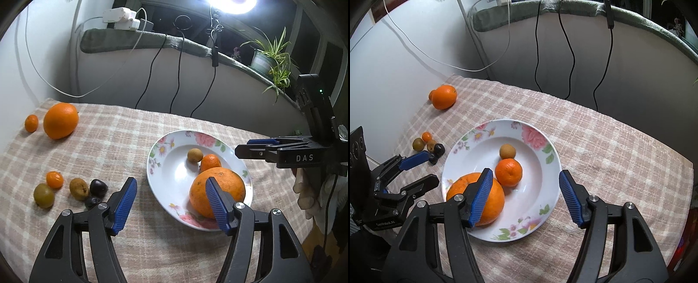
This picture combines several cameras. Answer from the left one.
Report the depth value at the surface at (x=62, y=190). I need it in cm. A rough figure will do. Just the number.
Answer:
13
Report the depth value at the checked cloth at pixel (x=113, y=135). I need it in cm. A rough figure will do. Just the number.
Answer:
23
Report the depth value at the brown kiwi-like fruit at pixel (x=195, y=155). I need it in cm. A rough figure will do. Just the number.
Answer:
22
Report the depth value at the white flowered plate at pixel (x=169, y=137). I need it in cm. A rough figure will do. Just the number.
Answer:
22
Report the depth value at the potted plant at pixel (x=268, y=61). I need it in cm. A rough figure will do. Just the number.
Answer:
37
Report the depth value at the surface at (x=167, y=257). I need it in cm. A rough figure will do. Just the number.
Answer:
12
